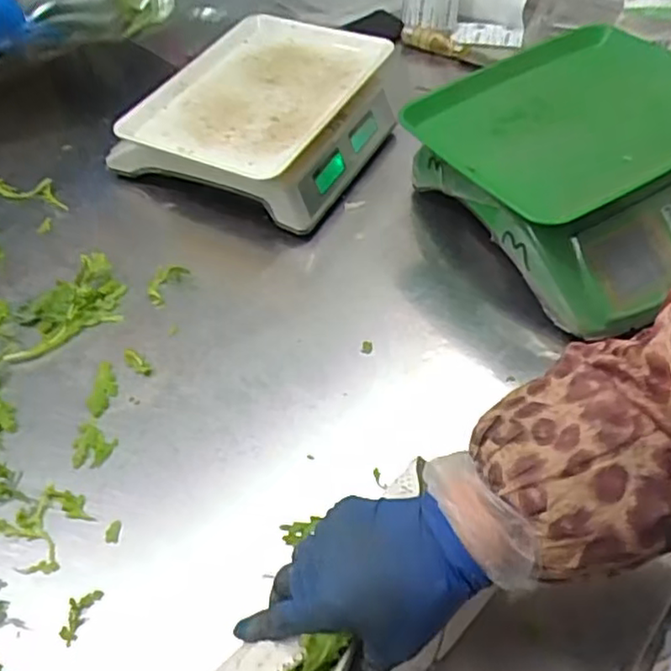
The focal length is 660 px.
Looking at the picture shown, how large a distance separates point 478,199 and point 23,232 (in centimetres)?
49.2

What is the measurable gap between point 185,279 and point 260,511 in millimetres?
266

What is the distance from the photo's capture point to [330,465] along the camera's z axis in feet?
1.753

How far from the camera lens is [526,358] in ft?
1.956

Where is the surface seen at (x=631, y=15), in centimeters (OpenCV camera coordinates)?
(36.4, -39.3, 80.6)

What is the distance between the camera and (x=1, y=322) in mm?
639

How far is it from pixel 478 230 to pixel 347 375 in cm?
22.6

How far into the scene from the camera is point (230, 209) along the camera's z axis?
716mm

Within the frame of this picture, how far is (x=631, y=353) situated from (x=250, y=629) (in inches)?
10.69

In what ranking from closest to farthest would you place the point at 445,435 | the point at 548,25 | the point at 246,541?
1. the point at 246,541
2. the point at 445,435
3. the point at 548,25

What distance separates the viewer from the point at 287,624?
37.1cm

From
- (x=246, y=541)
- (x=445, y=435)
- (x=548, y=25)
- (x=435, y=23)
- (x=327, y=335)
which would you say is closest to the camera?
(x=246, y=541)

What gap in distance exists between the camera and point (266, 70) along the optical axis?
29.39 inches

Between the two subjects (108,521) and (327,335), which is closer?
(108,521)

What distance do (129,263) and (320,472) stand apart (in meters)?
0.311

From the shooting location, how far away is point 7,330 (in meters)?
0.635

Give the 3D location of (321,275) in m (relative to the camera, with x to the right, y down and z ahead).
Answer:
(-0.014, -0.062, 0.679)

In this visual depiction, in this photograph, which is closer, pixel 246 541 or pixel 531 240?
pixel 246 541

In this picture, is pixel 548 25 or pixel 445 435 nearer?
pixel 445 435

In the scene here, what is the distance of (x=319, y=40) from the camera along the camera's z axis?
0.778 metres

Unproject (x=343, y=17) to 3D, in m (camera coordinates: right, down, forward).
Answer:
(0.013, -0.501, 1.032)

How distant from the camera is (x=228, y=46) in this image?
2.550ft

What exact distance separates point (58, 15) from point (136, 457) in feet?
1.924
